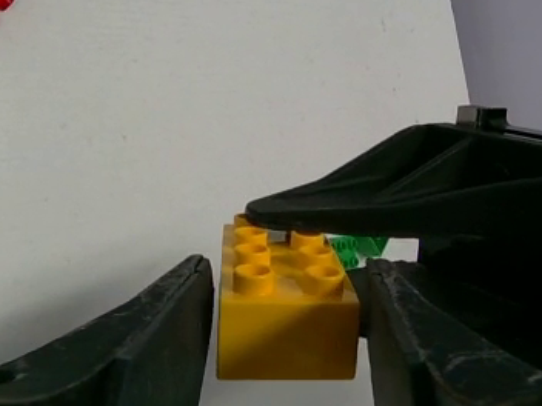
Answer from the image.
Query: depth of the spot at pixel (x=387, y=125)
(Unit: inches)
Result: 24.4 in
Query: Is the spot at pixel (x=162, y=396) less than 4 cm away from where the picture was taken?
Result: no
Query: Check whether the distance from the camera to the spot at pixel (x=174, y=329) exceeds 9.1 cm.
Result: yes
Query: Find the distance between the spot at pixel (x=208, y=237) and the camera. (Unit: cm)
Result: 42.6 cm
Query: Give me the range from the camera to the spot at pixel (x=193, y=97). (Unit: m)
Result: 0.427 m
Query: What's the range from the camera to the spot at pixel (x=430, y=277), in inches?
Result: 7.9 in
